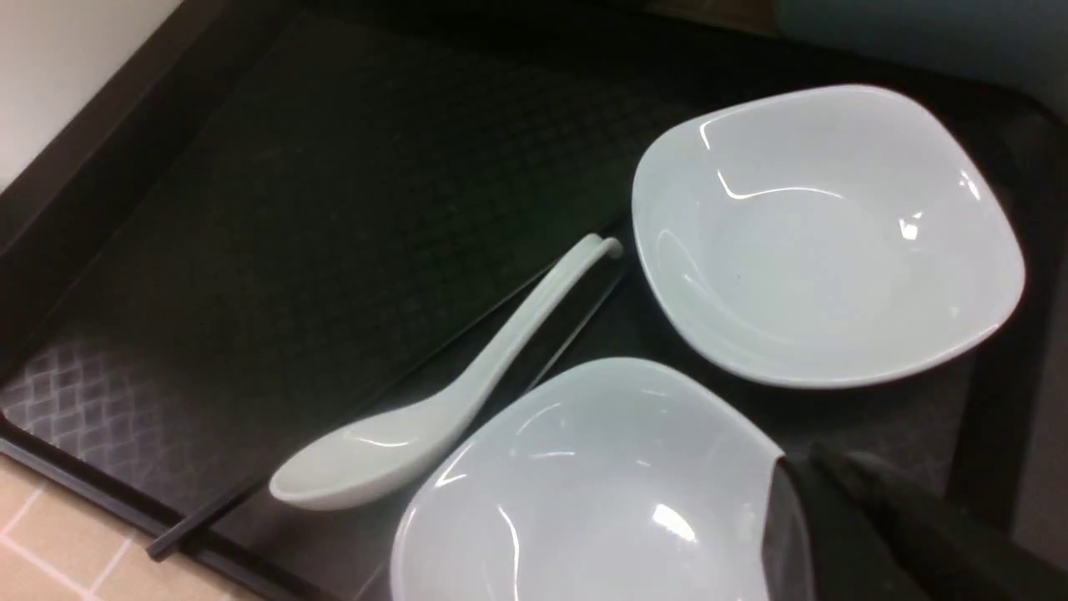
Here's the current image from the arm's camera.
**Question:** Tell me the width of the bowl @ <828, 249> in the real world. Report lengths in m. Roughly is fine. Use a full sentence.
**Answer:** The bowl @ <828, 249> measures 0.13 m across.

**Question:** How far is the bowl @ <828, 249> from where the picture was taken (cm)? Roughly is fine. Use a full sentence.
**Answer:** From the lens, the bowl @ <828, 249> is about 30 cm away.

